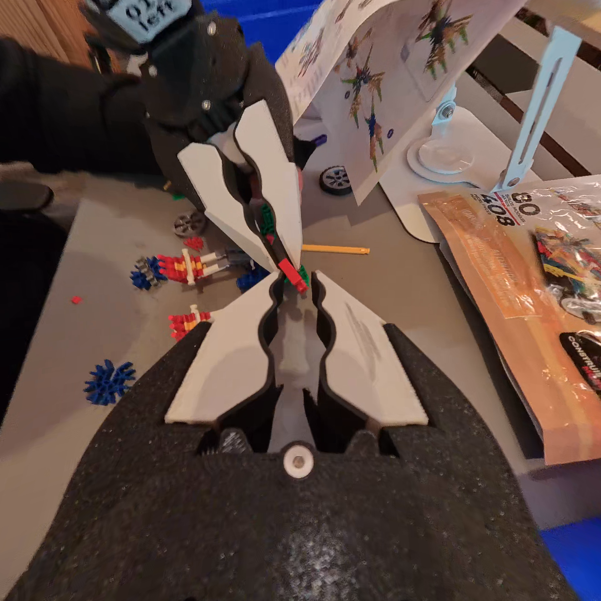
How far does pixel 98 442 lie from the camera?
60mm

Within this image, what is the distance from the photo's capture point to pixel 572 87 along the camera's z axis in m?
0.368

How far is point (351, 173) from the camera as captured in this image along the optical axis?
0.777ft

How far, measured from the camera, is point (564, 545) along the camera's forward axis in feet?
0.415

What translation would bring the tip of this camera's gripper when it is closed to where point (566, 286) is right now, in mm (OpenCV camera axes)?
(224, 3, 60)

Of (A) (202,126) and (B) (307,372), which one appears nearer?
(A) (202,126)

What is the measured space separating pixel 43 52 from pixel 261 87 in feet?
2.607

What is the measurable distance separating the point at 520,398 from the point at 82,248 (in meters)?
0.427

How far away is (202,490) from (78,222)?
38.0cm

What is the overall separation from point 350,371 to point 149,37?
21.5cm

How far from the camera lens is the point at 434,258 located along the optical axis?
249 millimetres

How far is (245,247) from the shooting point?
0.531 ft

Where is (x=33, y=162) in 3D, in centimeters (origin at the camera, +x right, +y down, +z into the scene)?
(-33.8, -17.5, 31.9)

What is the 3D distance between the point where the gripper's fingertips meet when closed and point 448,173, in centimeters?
25.4

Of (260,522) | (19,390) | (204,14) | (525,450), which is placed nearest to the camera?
(260,522)

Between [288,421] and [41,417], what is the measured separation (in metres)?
0.198

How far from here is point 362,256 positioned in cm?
25.5

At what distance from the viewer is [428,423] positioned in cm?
6.3

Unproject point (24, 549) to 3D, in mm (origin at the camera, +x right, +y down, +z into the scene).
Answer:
(-179, 161, 163)

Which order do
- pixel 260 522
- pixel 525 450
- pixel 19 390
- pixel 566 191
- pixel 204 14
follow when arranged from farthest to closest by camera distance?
1. pixel 566 191
2. pixel 19 390
3. pixel 525 450
4. pixel 204 14
5. pixel 260 522

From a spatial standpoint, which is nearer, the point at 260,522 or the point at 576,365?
the point at 260,522

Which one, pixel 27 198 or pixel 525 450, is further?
pixel 27 198

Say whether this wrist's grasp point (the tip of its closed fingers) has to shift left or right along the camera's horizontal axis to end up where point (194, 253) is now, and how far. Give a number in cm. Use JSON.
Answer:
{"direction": "left", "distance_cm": 11.4}

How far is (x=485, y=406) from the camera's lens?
0.186 meters

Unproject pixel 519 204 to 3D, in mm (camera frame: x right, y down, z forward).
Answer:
(230, -101, 265)

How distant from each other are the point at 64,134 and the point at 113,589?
43.2cm

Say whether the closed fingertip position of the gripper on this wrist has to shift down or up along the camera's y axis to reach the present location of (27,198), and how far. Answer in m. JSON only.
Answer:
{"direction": "up", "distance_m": 0.176}
